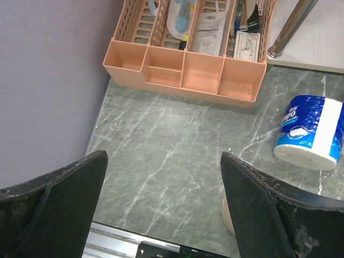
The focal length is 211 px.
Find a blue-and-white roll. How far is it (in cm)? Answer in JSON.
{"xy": [311, 132], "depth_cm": 35.5}
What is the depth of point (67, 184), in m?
0.092
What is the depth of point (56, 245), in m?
0.084
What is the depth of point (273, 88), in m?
0.490
